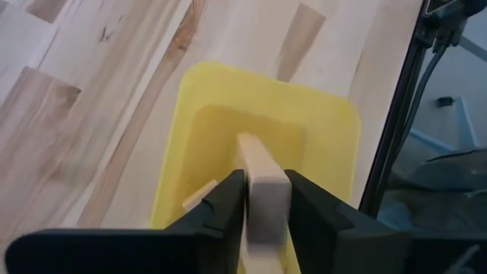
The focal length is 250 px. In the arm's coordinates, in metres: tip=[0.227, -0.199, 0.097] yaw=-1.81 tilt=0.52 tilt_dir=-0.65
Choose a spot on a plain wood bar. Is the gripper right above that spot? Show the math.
Plain wood bar: pixel (259, 163)
Where the gripper would land: (229, 176)
Gap right in the image ≈ -0.005 m, after correcting for the viewing angle (in raw pixels, the point is right of the landing spot)
Gap up in the image ≈ 0.008 m
Image right, in the arm's axes = (cos(yaw), sin(yaw)) = (cos(-1.81), sin(-1.81)) = (-0.237, -0.972)
Image up, in the arm's axes = (-sin(yaw), cos(yaw)) = (0.972, -0.237)
Move = gap right * image right + gap up * image up = -0.005 * (-0.237, -0.972) + 0.008 * (0.972, -0.237) = (0.009, 0.003) m
Target = tip + move = (0.227, -0.199) + (0.009, 0.003) = (0.236, -0.196) m
Distance to move = sqrt(0.009^2 + 0.003^2) = 0.009 m
Lined up (within 0.02 m)? 0.009 < 0.02, so yes
